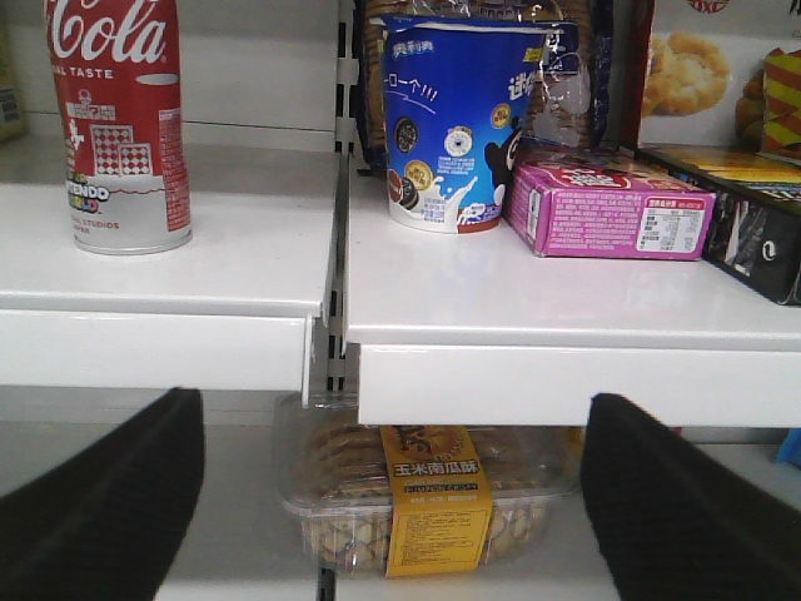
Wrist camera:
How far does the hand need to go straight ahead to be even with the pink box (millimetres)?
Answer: 192 mm
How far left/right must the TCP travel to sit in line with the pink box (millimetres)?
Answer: Right 87 mm
